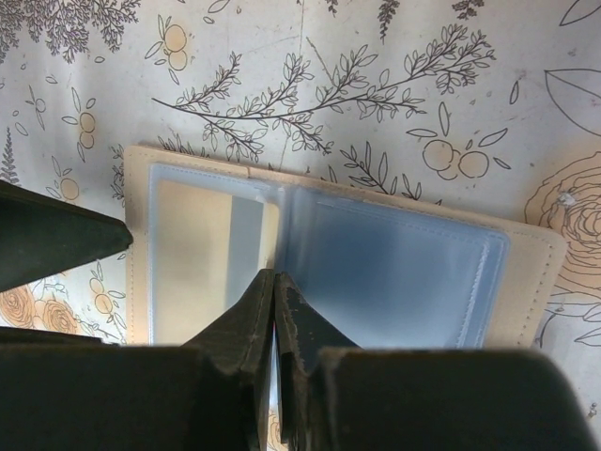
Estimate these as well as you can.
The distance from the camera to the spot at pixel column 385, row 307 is 14.2 centimetres.
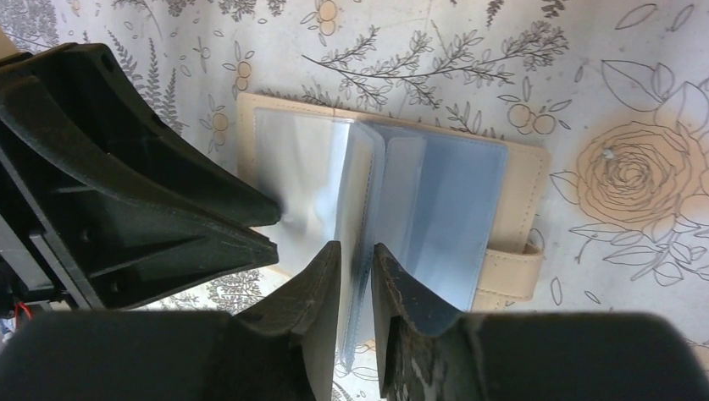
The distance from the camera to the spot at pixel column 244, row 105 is 21.5 centimetres.
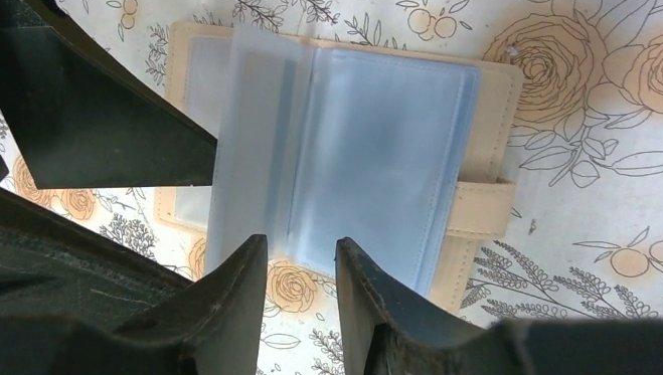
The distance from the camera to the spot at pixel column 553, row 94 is 16.4 centimetres.
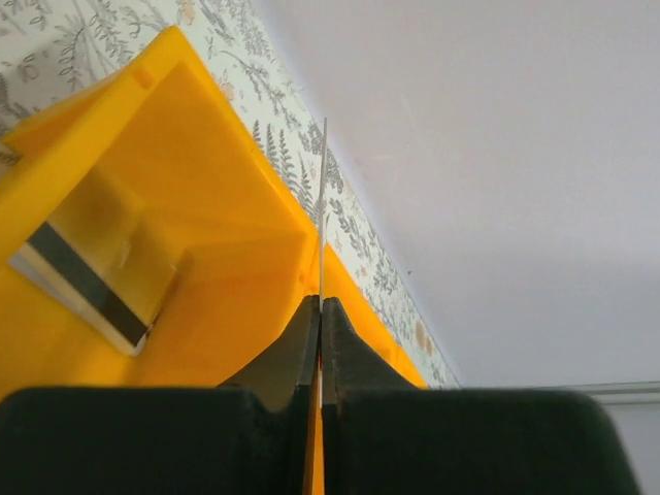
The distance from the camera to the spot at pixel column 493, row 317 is 64.0 centimetres.
